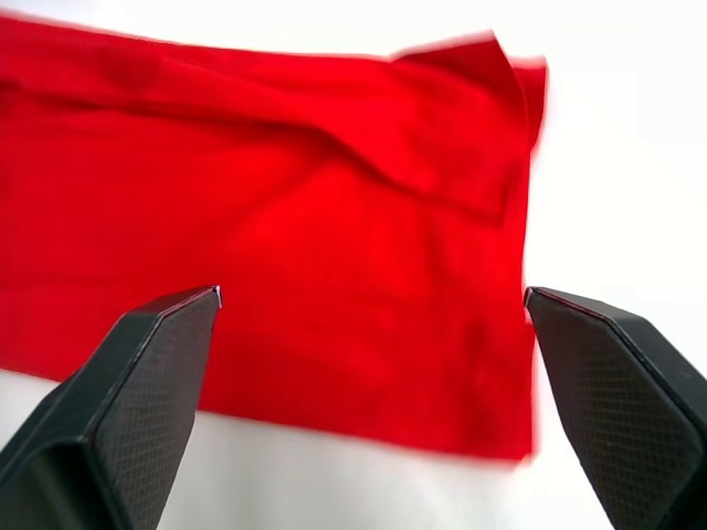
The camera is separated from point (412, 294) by 7 in.
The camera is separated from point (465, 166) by 8 in.
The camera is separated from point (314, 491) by 6 in.
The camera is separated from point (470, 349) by 7 in.
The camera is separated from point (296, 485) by 6 in.
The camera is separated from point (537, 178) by 7 in.
